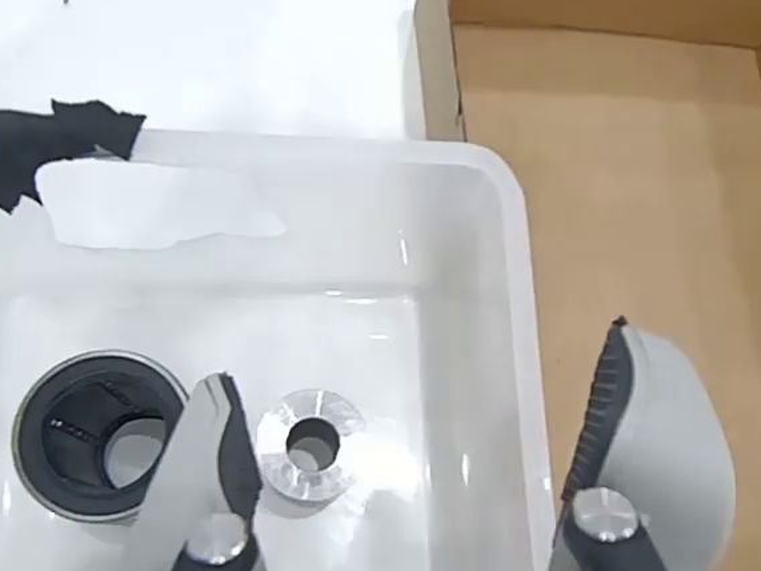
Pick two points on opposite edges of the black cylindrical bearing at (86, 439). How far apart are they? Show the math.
True size ≈ 5.0 cm
Opposite edges: (54, 512), (126, 353)
Size in pixels = √((126 - 54)² + (512 - 353)²) = 175 px
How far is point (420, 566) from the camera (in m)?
0.264
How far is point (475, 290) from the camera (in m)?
0.227
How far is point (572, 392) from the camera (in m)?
0.292
